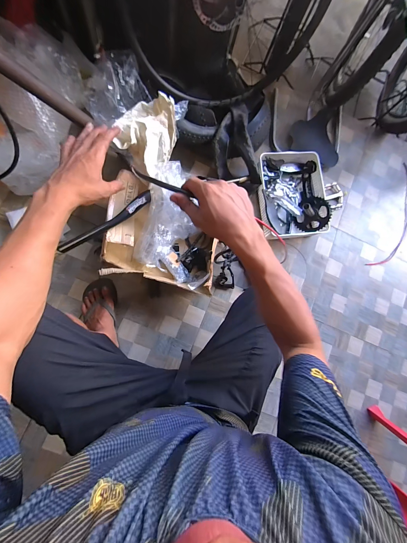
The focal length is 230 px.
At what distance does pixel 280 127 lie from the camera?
0.97 m

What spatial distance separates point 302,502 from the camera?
203mm

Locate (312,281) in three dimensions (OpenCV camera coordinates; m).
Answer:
(0.447, 0.040, 0.937)

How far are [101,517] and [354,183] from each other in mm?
1265

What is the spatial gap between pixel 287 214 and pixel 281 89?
0.59 meters

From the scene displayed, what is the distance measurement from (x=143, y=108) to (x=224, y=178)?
15.08 inches

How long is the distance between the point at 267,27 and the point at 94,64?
899 millimetres

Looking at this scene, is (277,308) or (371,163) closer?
(277,308)

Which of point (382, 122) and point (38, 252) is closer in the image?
point (38, 252)

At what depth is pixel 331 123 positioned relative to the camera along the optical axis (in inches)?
39.36

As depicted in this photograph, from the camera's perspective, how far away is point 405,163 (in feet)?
3.50

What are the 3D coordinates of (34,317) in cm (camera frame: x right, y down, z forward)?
(-23.7, 6.5, 32.1)

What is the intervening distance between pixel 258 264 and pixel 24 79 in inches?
24.42

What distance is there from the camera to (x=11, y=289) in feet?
0.96

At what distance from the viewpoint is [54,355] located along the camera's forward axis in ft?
1.19

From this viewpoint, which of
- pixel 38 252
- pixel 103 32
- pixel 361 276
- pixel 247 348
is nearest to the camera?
pixel 38 252

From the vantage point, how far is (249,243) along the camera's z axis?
34.7cm

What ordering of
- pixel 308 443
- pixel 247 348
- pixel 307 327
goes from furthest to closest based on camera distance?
pixel 247 348, pixel 307 327, pixel 308 443

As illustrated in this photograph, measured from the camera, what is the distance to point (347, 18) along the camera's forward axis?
120.9 centimetres

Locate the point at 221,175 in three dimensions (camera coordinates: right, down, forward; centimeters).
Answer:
(7.0, -37.7, 89.8)

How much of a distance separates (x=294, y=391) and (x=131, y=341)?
60.8 centimetres

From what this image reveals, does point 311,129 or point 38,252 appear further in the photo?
point 311,129

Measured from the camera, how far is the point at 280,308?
15.04 inches
